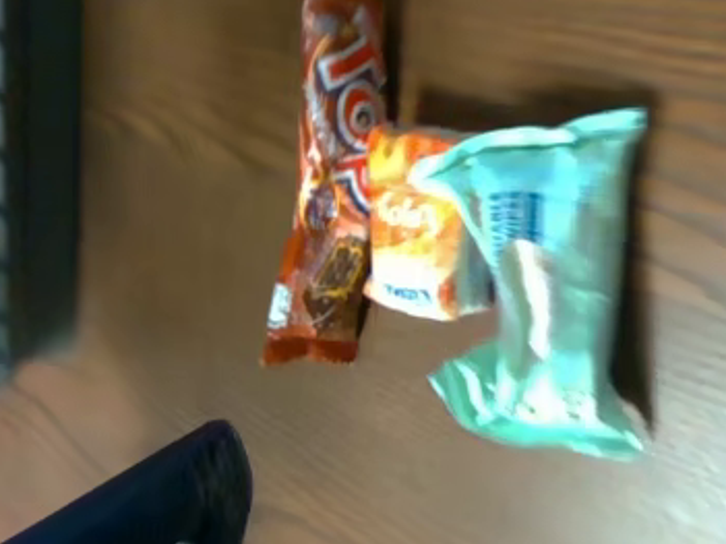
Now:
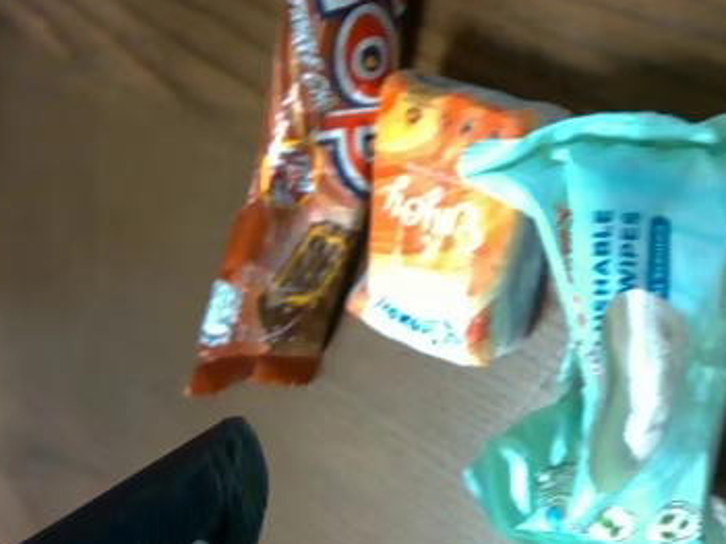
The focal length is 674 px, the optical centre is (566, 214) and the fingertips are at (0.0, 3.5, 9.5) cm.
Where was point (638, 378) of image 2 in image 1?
[534, 303]
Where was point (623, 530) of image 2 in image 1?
[539, 411]
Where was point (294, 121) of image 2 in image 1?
[316, 166]
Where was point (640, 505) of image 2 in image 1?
[545, 389]
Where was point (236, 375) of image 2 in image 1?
[296, 353]
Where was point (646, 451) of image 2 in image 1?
[546, 353]
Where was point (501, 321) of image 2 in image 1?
[464, 288]
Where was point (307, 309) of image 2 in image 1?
[339, 301]
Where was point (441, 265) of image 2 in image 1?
[415, 250]
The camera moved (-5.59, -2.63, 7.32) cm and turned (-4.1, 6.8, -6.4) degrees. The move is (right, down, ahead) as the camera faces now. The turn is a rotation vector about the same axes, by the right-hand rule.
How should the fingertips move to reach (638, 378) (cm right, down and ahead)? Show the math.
In image 1: (534, 303)
Lens distortion: small
Corrected for the turn = (534, 303) rotated by (4.1, -6.8, 6.4) degrees = (446, 247)
Disparity in x = 446 - 638 = -192 px
Pixels from centre = 446 - 566 = -120 px
Depth = (focal length * move right - pixels from centre * move ahead) / disparity = (674 * (-5.59) - (-120) * 7.32) / (-192) = (-3767.66 - (-878.4)) / (-192) = -2889.26 / (-192) = 15.0 cm
Right of the camera = (x - centre x) * depth / focal length = (638 - 566) * 15.0 / 674 = 1.6 cm
Down from the camera = (y - centre y) * depth / focal length = (378 - 214) * 15.0 / 674 = 3.6 cm
From the fingertips = (right, down, depth) - fingertips = (1.6, 3.6, 15.0) - (0.0, 3.5, 9.5) = (1.6, 0.1, 5.5) cm
Between the fingers? no
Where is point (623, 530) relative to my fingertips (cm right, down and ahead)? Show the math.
In image 1: (539, 411)
Lens distortion: small
Corrected for the turn = (539, 411) rotated by (4.1, -6.8, 6.4) degrees = (440, 353)
Disparity in x = 440 - 623 = -183 px
Pixels from centre = 440 - 566 = -126 px
Depth = (focal length * move right - pixels from centre * move ahead) / disparity = (674 * (-5.59) - (-126) * 7.32) / (-183) = (-3767.66 - (-922.32)) / (-183) = -2845.34 / (-183) = 15.5 cm
Right of the camera = (x - centre x) * depth / focal length = (623 - 566) * 15.5 / 674 = 1.3 cm
Down from the camera = (y - centre y) * depth / focal length = (530 - 214) * 15.5 / 674 = 7.3 cm
From the fingertips = (right, down, depth) - fingertips = (1.3, 7.3, 15.5) - (0.0, 3.5, 9.5) = (1.3, 3.8, 6.0) cm
Between the fingers? no
